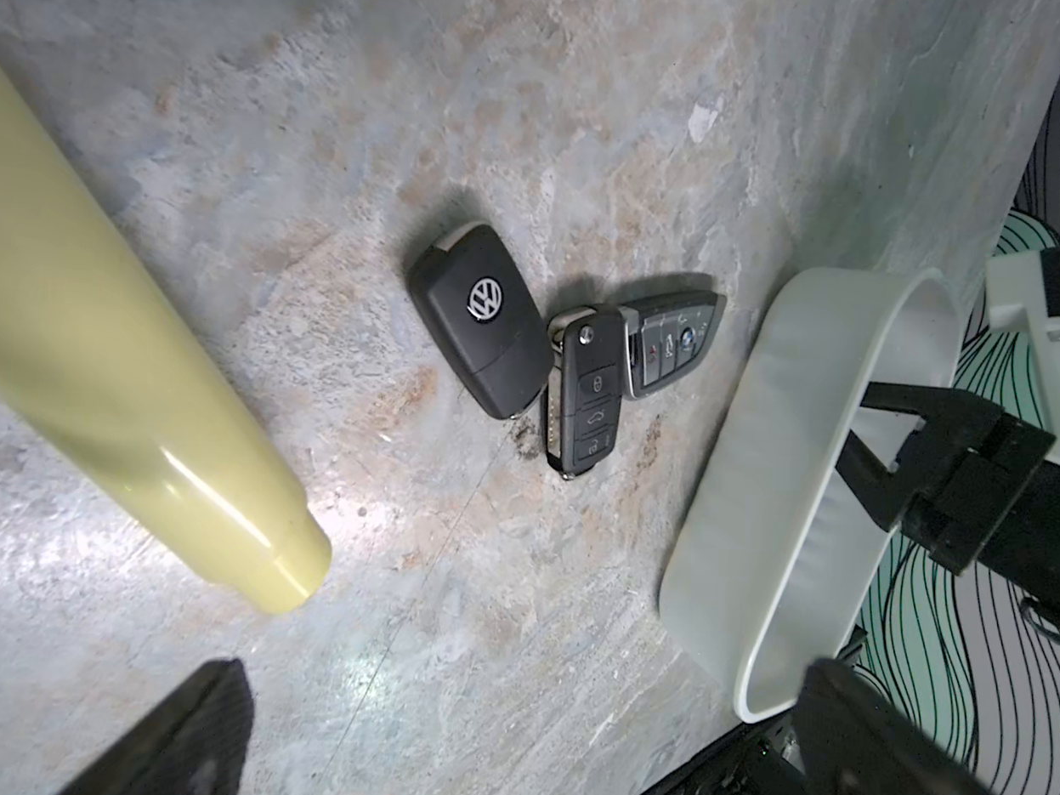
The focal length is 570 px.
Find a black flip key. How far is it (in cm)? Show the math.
Position in the image: (587, 332)
Edges: (577, 474), (588, 306)
Span in pixels = sqrt((588 - 577)^2 + (474 - 306)^2) = 168 px
True span ≈ 6.5 cm
Distance = focal length * true span / span in pixels = 570 * 6.5 / 168 = 22.1 cm
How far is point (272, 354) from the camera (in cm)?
15.5
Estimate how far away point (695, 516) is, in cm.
31.7
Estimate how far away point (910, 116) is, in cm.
37.7
